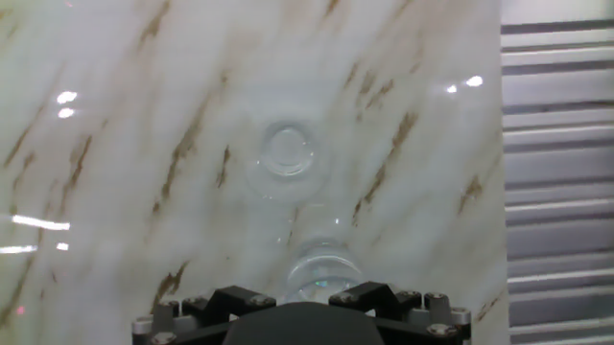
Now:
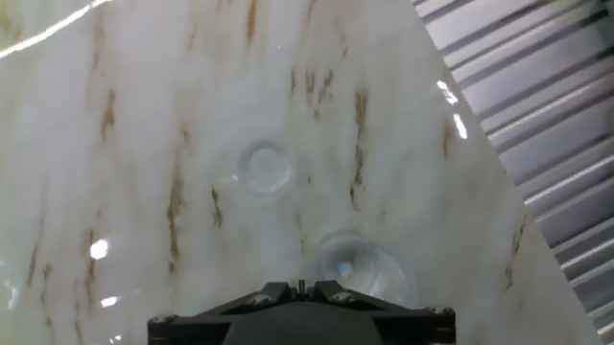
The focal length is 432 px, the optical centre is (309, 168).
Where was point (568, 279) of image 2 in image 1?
out of view
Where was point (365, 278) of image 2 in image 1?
out of view
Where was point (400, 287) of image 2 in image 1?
out of view
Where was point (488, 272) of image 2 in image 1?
out of view
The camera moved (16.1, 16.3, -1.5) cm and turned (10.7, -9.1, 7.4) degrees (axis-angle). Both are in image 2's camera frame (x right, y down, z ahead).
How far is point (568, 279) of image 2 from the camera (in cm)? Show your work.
Same point in image 1: out of view, so can't triangulate
Estimated depth ~ 39.9 cm
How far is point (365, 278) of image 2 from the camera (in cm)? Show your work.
Same point in image 1: out of view, so can't triangulate
Estimated depth ~ 42.1 cm
